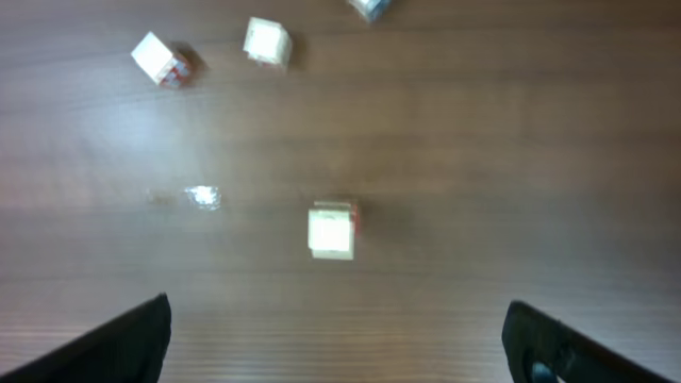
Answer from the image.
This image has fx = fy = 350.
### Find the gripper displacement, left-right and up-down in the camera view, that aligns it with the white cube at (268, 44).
63 millimeters to the left, then 63 millimeters up.

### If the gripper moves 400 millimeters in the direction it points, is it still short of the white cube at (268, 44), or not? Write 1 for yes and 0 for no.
0

